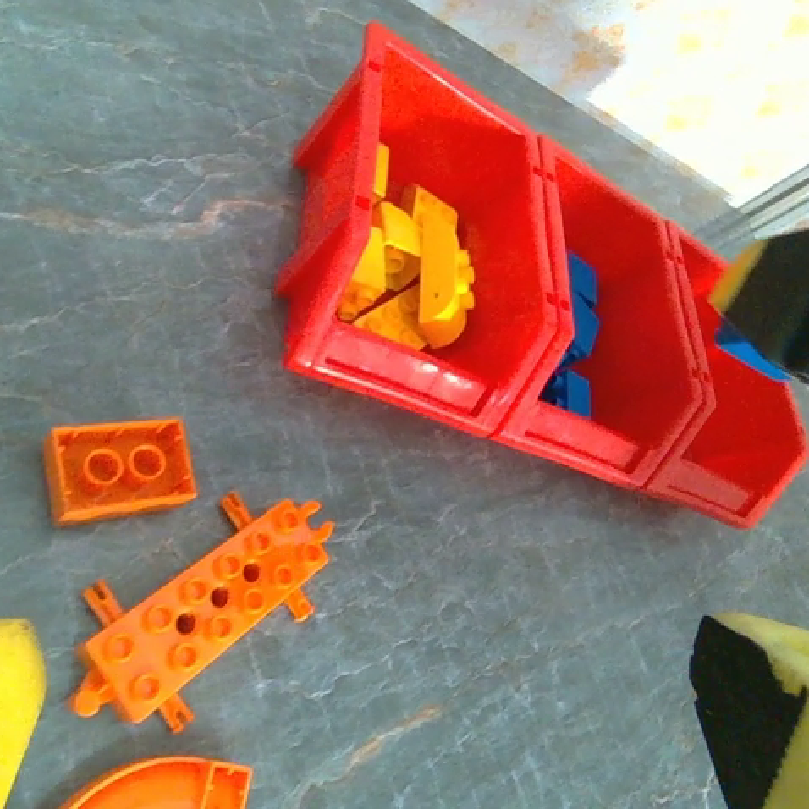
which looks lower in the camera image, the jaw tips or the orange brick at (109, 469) The jaw tips are lower in the camera image.
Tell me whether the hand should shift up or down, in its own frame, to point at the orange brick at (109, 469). Shift down.
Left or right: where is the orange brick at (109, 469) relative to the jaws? left
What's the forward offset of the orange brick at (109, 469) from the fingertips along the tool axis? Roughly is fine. Looks like 0.14 metres.
